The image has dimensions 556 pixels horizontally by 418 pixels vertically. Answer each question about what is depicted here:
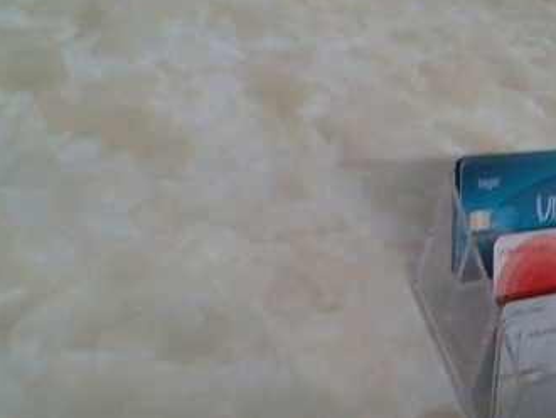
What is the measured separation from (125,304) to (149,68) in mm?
152

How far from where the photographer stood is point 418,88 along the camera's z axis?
42.6 centimetres

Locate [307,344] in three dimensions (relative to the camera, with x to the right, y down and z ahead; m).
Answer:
(0.014, 0.062, 0.299)

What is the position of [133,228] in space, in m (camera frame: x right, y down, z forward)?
(-0.067, 0.010, 0.321)

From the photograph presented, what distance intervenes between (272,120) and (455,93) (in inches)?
5.17

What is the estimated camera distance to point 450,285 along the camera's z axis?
0.302 m

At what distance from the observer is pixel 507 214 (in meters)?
0.300

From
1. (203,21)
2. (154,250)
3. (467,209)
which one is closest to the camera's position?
(467,209)

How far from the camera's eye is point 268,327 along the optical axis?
30.1 centimetres

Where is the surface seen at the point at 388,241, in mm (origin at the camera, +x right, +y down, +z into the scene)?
(58, 17, 345)

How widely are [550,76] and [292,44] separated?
19.1 centimetres

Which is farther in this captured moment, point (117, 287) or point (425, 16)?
point (425, 16)

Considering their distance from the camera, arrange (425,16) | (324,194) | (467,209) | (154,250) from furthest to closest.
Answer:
(425,16) → (324,194) → (154,250) → (467,209)

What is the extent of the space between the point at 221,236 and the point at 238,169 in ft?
0.147

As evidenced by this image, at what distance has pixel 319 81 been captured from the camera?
41.0 cm

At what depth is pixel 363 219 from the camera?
35.1 cm

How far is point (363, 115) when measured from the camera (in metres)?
0.400

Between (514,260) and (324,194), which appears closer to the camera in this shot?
(514,260)

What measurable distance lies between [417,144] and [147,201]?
0.162 m

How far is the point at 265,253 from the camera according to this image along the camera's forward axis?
1.069 ft

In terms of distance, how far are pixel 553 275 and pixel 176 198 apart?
18.5 centimetres

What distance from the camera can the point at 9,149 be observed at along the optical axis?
0.336m

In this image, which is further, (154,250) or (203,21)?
(203,21)
